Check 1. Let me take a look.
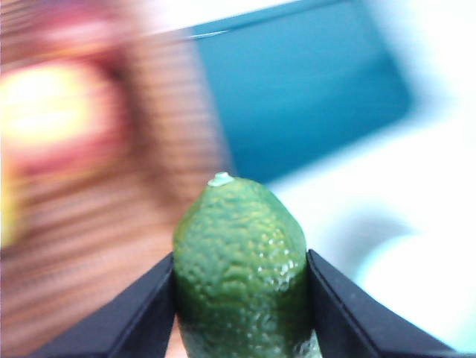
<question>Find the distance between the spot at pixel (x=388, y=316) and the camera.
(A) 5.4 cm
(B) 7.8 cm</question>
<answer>B</answer>
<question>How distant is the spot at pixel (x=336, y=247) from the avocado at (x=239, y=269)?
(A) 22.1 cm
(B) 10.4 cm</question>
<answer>A</answer>
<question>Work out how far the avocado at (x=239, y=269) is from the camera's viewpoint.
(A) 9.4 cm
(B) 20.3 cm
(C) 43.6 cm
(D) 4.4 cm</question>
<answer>A</answer>
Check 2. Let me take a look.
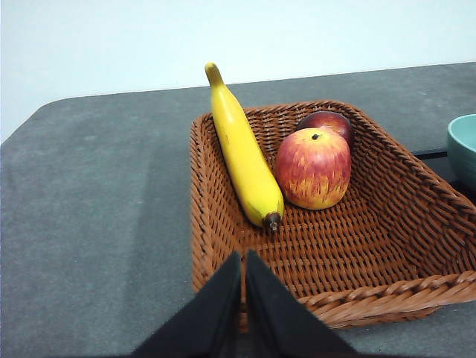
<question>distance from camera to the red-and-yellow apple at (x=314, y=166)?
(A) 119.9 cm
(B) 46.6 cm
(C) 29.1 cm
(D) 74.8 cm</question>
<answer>C</answer>
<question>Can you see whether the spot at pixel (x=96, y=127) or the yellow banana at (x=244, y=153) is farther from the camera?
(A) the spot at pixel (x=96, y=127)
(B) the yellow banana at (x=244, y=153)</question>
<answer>A</answer>
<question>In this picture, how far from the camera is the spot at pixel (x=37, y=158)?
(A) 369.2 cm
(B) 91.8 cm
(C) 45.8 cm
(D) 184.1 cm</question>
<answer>C</answer>
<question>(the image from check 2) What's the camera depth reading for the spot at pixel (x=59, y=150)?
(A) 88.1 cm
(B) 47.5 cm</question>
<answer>B</answer>
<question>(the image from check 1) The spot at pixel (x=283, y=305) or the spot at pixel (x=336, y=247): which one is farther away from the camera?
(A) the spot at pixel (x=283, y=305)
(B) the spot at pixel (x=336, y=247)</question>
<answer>B</answer>
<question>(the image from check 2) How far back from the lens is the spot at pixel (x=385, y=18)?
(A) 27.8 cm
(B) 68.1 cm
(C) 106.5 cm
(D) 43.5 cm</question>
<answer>B</answer>
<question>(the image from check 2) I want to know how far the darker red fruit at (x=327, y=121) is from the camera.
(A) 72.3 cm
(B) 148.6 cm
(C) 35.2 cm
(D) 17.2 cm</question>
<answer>C</answer>
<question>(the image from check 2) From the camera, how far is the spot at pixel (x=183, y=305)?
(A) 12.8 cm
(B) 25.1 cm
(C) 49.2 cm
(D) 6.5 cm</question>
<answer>B</answer>
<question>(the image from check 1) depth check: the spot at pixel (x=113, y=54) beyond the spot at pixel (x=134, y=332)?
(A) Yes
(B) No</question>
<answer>A</answer>
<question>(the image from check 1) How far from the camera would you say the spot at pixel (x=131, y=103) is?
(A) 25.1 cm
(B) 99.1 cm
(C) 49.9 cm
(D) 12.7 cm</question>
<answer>A</answer>
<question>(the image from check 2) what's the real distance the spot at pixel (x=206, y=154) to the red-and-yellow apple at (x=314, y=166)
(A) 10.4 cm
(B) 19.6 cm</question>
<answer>A</answer>
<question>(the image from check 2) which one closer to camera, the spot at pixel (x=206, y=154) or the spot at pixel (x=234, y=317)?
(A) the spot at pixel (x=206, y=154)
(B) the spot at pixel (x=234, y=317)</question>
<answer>B</answer>
